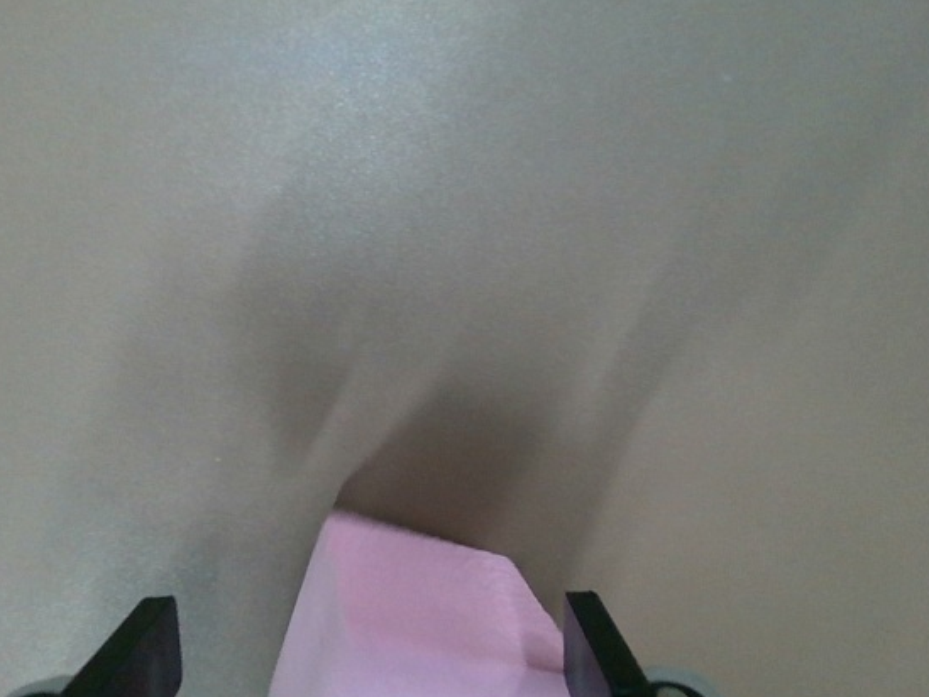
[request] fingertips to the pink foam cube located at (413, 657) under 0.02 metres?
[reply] No.
